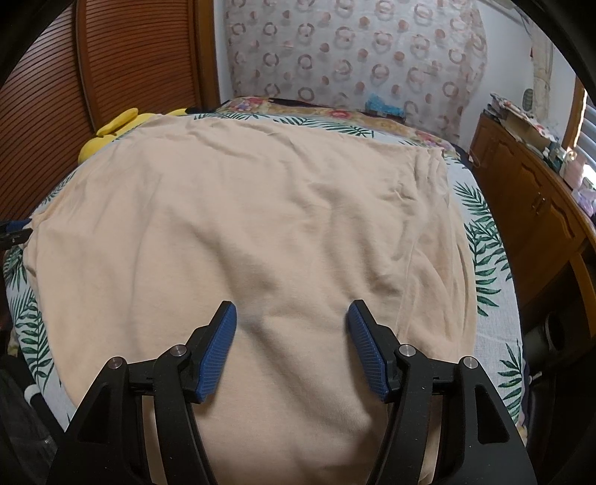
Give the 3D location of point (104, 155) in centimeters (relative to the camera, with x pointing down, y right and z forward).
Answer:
(-15.1, -30.9, 26.1)

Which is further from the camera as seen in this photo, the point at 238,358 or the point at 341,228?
the point at 341,228

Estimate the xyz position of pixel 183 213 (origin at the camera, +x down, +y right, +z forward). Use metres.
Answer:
(-0.028, -0.091, 0.178)

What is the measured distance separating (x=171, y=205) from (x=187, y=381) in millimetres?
167

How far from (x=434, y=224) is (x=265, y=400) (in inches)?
6.54

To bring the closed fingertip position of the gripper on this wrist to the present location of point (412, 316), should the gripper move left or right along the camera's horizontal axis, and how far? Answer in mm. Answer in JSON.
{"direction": "right", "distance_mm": 66}

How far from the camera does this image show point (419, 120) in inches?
59.30

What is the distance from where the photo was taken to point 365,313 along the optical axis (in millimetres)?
101

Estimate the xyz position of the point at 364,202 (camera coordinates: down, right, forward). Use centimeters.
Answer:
(-3.8, 6.1, 18.3)

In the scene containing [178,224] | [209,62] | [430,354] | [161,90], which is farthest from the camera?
[209,62]

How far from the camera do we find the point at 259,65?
160.5 cm

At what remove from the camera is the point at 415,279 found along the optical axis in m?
0.124

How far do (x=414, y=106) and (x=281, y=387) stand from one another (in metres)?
2.101

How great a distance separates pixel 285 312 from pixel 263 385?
4.2cm

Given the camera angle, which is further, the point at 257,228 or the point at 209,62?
the point at 209,62

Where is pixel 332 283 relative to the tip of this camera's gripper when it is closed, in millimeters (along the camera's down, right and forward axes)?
(-15, 23, 4)

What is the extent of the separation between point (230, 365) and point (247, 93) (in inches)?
93.65

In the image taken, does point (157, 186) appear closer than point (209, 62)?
Yes

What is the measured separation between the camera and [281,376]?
0.324ft

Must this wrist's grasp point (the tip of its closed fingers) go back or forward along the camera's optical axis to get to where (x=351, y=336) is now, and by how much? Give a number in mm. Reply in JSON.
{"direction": "back", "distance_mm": 20}

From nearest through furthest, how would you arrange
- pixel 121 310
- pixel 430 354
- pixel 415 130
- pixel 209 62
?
pixel 430 354
pixel 121 310
pixel 415 130
pixel 209 62

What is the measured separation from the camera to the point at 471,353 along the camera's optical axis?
9.8 centimetres

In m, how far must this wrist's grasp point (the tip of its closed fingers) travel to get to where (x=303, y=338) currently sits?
0.021

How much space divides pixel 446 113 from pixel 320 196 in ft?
6.636

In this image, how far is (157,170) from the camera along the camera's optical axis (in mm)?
234

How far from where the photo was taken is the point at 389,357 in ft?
0.236

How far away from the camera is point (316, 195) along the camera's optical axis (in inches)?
7.45
